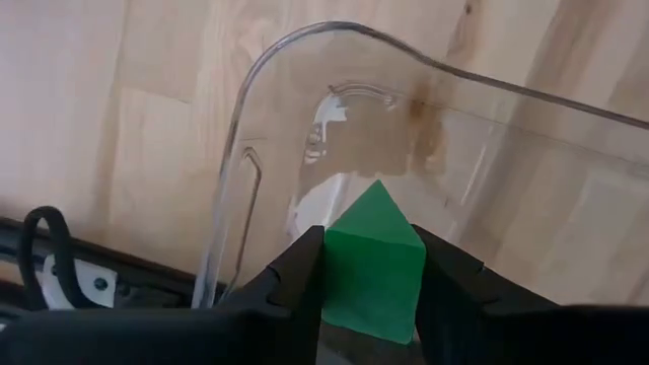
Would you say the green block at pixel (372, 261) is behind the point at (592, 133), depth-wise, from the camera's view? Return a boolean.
false
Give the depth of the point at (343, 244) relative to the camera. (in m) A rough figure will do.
0.09 metres
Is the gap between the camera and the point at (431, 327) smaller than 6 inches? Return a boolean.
true
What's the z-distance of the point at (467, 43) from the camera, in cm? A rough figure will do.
19 centimetres
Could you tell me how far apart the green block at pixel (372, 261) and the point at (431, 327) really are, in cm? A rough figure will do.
2 centimetres
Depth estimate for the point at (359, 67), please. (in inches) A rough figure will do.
8 inches
